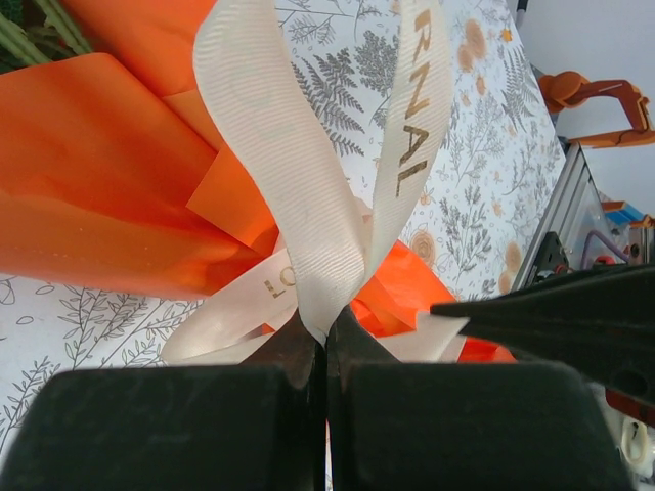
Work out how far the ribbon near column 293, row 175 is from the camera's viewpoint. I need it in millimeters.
101 mm

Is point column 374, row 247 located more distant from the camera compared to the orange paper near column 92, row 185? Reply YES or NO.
NO

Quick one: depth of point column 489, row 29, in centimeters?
49.7 cm

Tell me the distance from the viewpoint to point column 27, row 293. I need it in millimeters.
186 mm

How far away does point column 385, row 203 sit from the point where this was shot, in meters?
0.099 m

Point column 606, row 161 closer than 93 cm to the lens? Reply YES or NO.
YES

